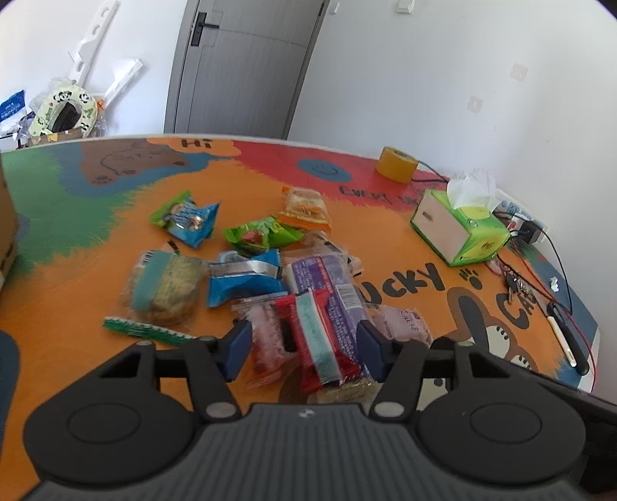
<question>At what distance from the camera does the green packet near (262, 235) appear? Say it as you would aloud.</question>
<answer>Two hundred thirty-five millimetres.</answer>
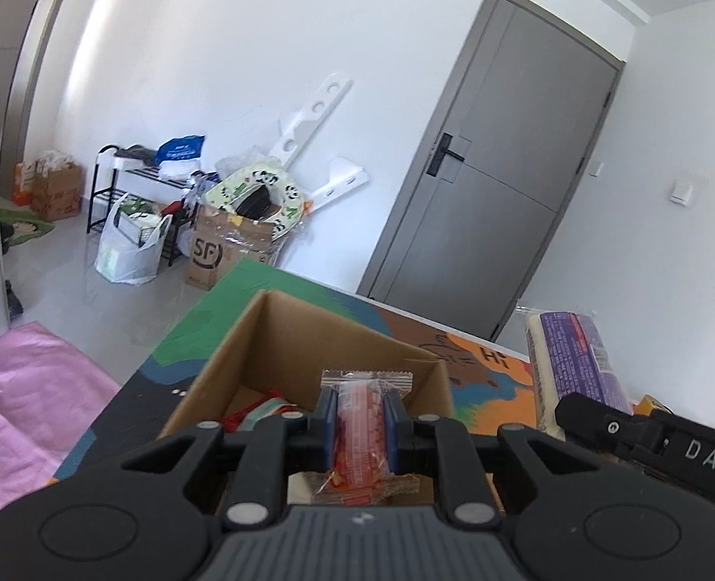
<question>At what distance from the camera does the grey door near (496, 194) appear? Say it as you would aloud.</question>
<answer>One thousand eight hundred eighty-three millimetres.</answer>
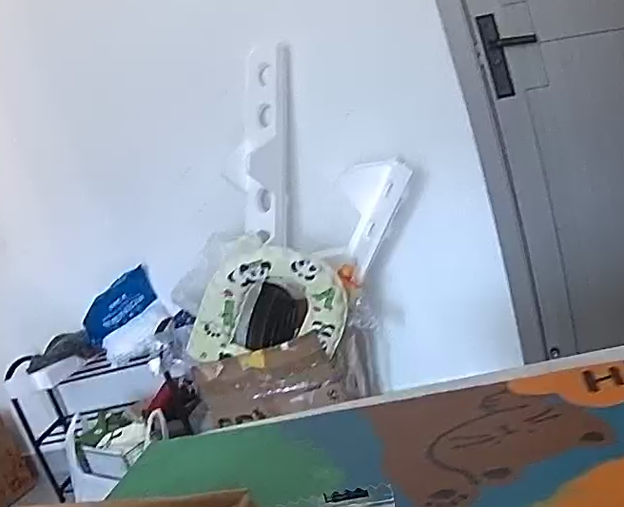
<question>At what distance from the camera does the point at (136, 351) appear? Say it as you would aloud.</question>
<answer>Two thousand fifty millimetres.</answer>
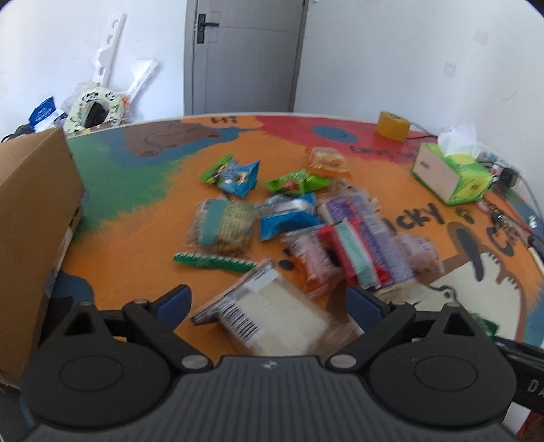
<question>At what distance from the camera does the yellow tape roll near (390, 125) appear? Say it as you would aloud.</question>
<answer>Four hundred ninety-three millimetres.</answer>
